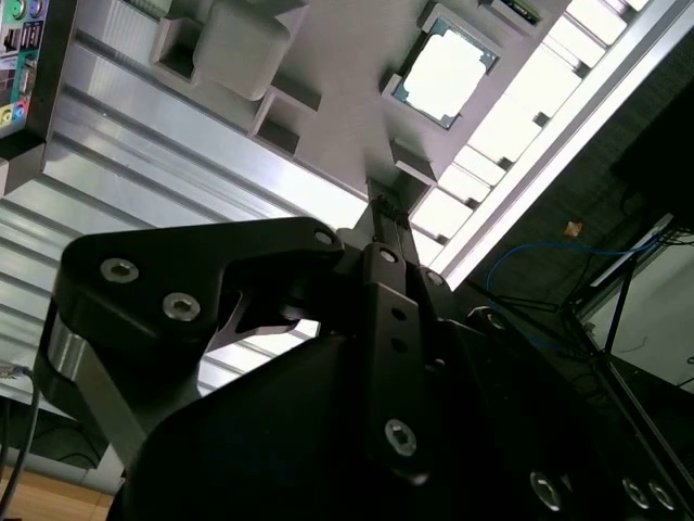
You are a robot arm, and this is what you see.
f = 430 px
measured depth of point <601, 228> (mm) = 1283
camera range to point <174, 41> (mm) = 263
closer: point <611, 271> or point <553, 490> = point <553, 490>
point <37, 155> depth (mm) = 303
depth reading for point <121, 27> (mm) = 280
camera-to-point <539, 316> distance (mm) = 1396
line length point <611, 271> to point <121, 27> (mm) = 1183
